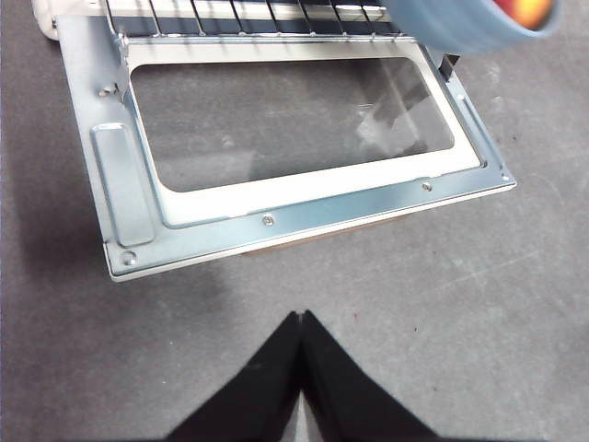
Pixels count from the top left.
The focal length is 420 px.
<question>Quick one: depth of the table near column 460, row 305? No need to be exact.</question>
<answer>Around 32 centimetres</answer>
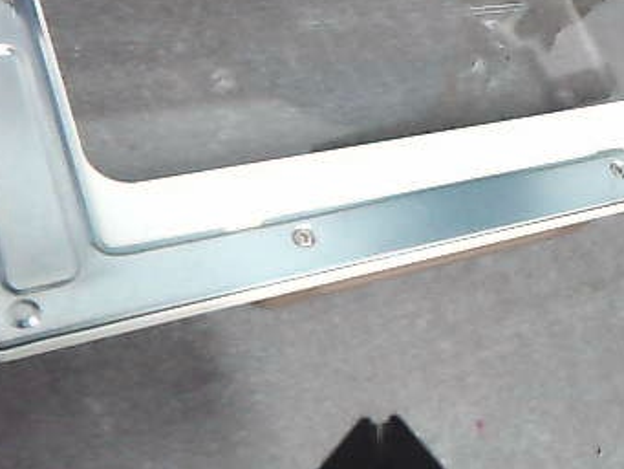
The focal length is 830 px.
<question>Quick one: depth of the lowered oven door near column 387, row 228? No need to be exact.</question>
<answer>Around 25 centimetres</answer>
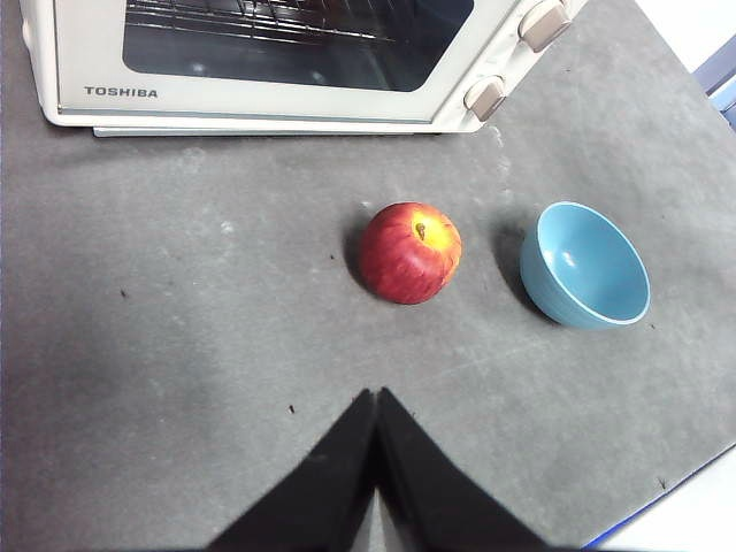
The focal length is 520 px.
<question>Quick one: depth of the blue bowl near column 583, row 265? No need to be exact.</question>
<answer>Around 51 centimetres</answer>
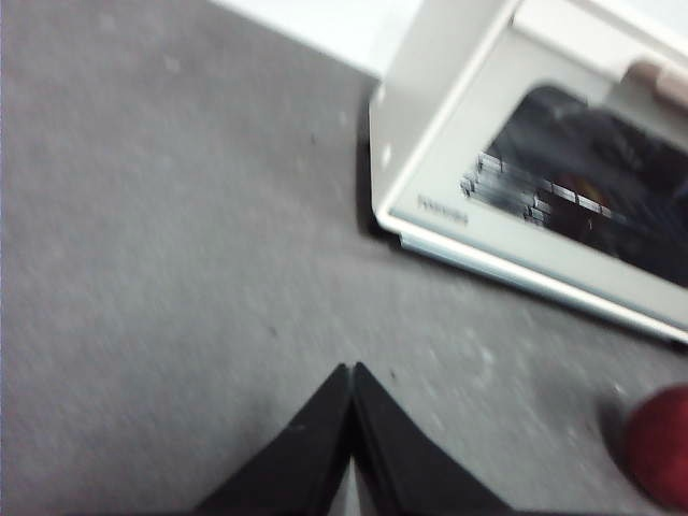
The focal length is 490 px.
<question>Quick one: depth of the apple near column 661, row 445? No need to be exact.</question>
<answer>Around 29 centimetres</answer>
